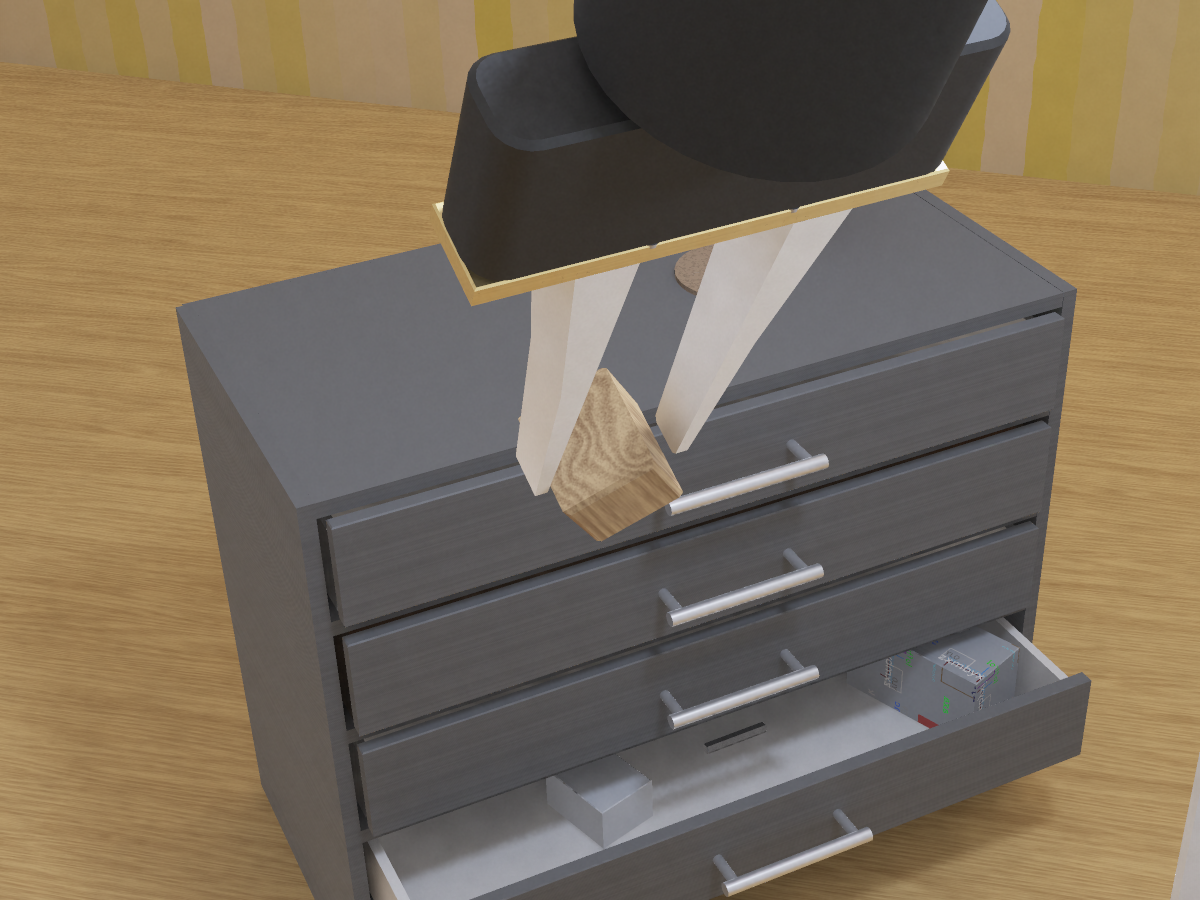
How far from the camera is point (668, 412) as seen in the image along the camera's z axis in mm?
477

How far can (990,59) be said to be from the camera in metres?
0.37

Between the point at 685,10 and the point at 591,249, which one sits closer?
the point at 685,10

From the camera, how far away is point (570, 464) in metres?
0.46

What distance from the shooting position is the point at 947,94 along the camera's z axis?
370mm

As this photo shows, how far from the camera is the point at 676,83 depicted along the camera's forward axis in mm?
315

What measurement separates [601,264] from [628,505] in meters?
0.11

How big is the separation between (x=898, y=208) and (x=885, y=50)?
4.002ft

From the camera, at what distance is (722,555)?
4.362 feet

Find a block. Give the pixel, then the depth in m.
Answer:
(612, 464), 0.460 m

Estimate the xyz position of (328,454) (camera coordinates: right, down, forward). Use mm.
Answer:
(-181, 3, 1212)

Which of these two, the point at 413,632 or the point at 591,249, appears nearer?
the point at 591,249

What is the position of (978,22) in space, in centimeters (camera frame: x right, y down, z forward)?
(7.6, -8.6, 36.4)

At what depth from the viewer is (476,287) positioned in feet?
1.18

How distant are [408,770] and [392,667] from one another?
0.316ft

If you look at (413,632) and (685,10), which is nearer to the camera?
(685,10)

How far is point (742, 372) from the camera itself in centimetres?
128.5

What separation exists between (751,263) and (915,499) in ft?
3.29
